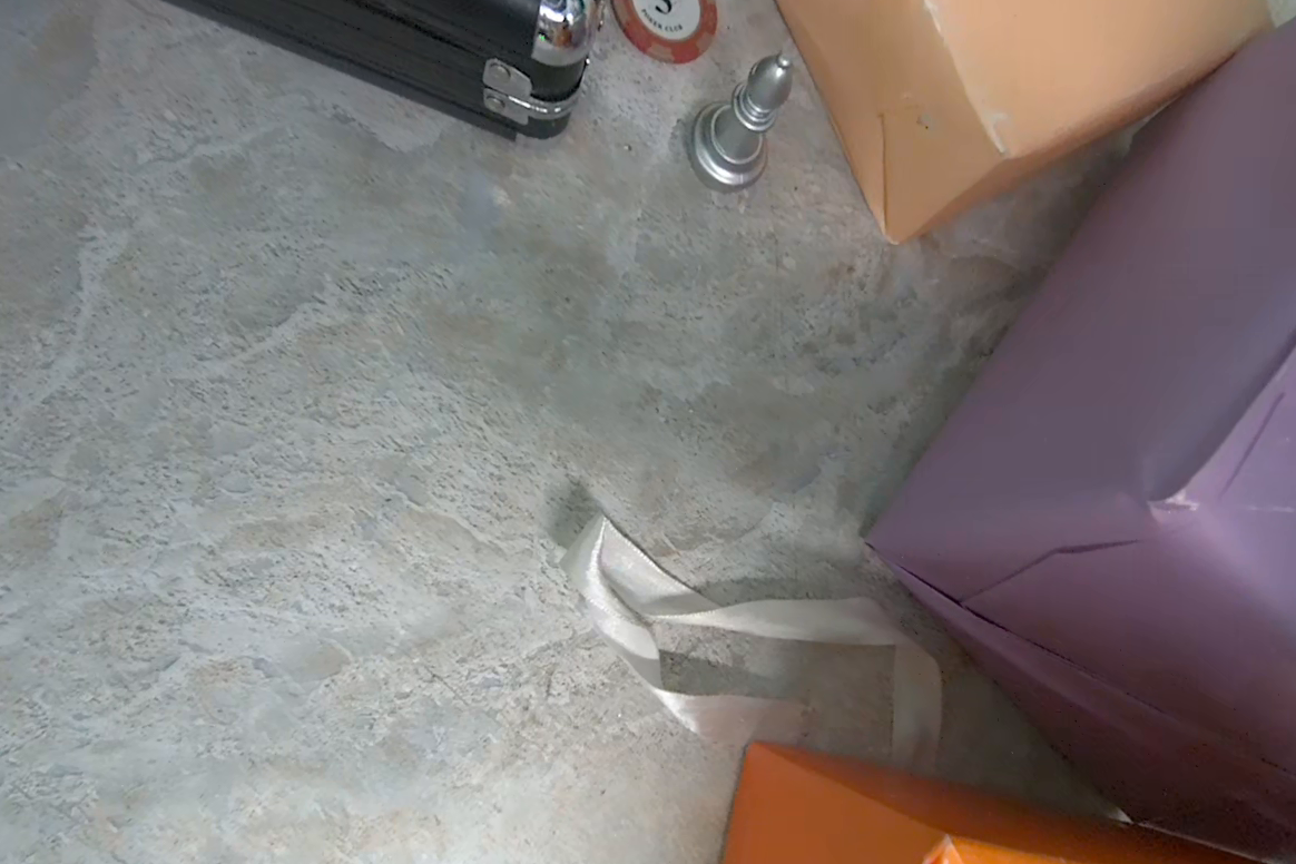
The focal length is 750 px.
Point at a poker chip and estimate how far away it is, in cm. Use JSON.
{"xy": [664, 6], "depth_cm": 27.0}
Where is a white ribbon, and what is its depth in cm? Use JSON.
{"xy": [635, 595], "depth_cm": 24.9}
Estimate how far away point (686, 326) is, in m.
0.264
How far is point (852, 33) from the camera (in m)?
0.263
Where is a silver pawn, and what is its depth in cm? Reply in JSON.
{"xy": [730, 126], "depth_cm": 24.9}
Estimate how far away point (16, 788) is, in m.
0.189
